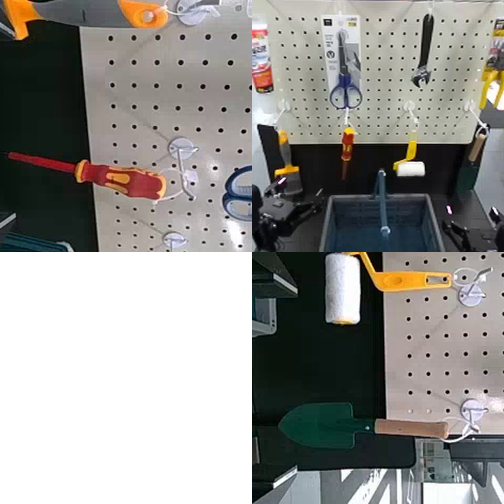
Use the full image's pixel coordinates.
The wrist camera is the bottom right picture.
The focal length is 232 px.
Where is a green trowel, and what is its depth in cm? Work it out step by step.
Location: (359, 426)
Endpoints: (279, 425), (447, 425)
Size in pixels = 447 - 279 = 168 px
Real size ≈ 21.1 cm
Depth = focal length * real size / size in pixels = 232 * 21.1 / 168 = 29.1 cm
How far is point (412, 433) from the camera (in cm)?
27.6
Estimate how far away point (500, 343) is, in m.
0.34
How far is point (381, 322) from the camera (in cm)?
38.9
